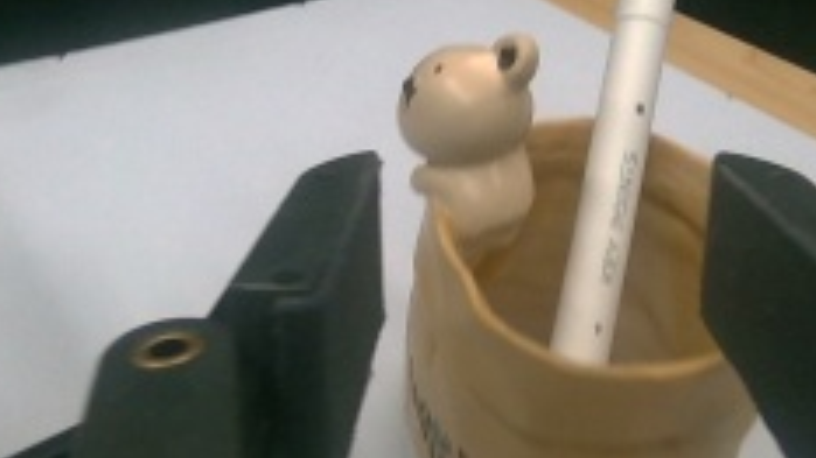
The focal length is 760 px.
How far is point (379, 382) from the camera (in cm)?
20.9
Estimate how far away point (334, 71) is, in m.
0.363
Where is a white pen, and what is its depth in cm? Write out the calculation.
Pixel: (618, 141)
Opposite edges: (596, 128), (651, 139)
Span in the image = √((651 - 596)² + (139 - 128)²) = 56 px
True span ≈ 1.2 cm
Distance = focal length · true span / span in the image = 760 · 1.2 / 56 = 16.3 cm
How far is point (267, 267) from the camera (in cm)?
7.4
